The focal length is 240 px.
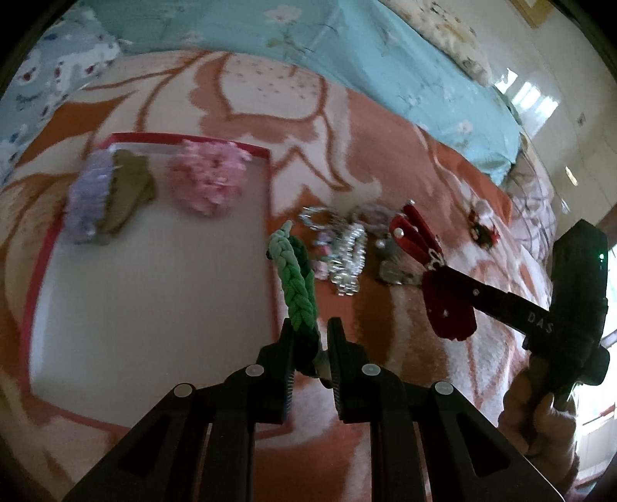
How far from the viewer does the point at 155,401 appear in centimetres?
11.9

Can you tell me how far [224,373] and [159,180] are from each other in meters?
0.198

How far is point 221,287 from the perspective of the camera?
0.182 meters

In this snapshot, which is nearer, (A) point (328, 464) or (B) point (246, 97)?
(A) point (328, 464)

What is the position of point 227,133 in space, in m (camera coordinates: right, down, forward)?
(-0.115, -0.179, 0.276)

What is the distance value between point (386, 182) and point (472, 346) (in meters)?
0.291

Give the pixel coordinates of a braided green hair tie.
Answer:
(295,278)

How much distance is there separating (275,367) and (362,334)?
6.67 inches

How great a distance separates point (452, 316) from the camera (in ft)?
0.533

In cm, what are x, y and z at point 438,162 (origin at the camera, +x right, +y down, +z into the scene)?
(31.8, -25.5, 49.8)

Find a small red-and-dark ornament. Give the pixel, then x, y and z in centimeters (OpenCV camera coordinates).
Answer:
(484, 228), at (36.9, -7.7, 40.8)

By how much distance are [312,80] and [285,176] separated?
24.1 cm

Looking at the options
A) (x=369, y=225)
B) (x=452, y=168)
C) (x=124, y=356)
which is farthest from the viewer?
(x=452, y=168)

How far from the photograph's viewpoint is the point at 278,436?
0.142 metres

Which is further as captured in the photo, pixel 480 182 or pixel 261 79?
pixel 480 182

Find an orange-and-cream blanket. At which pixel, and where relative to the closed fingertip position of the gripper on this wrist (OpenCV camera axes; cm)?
[386, 128], offset (16.0, -32.7, 30.3)

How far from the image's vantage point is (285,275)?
10.7 cm

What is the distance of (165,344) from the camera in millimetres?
142

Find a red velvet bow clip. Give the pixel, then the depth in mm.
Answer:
(449, 313), 163 mm

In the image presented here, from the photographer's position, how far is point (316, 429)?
156 millimetres

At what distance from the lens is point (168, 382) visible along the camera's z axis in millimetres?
130
